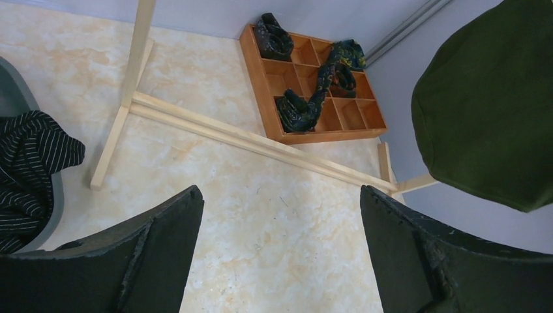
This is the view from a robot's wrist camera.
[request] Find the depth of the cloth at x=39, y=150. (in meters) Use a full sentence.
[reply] In camera coordinates, the cloth at x=39, y=150 has a depth of 0.301 m.
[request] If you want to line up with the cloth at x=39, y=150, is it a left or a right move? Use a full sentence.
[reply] For alignment with the cloth at x=39, y=150, the direction of travel is left.
